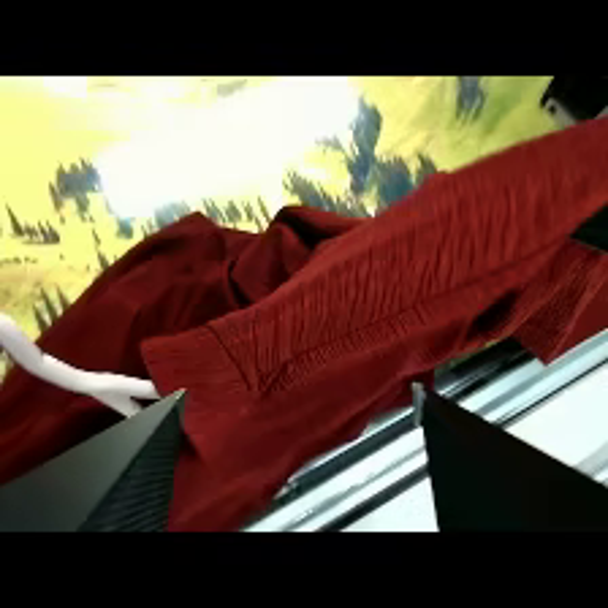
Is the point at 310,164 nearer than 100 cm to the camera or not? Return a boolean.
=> true
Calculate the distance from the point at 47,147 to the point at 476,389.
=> approx. 44.7 cm
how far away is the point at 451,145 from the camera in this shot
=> approx. 63.8 cm
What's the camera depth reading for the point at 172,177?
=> approx. 59.3 cm
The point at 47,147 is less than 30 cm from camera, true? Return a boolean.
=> false
